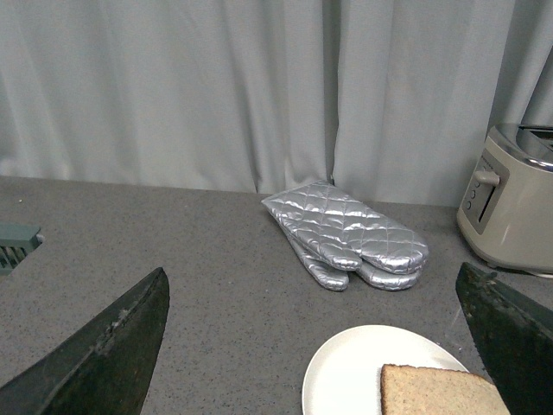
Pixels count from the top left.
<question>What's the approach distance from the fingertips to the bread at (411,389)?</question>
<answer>Approximately 5.4 in</answer>
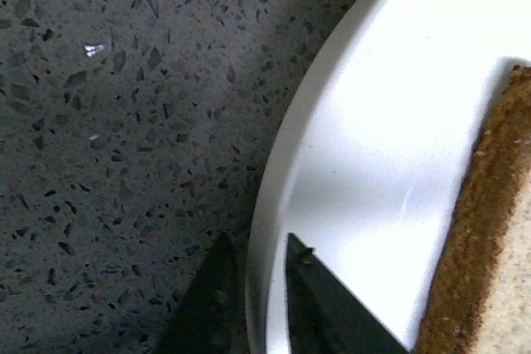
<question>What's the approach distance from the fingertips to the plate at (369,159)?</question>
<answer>Approximately 0.8 in</answer>
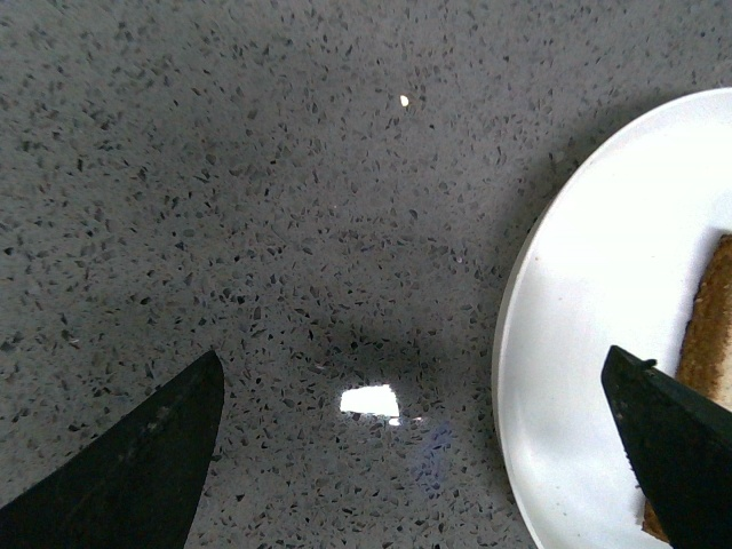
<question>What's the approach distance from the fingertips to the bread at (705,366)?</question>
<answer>Approximately 1.5 in</answer>
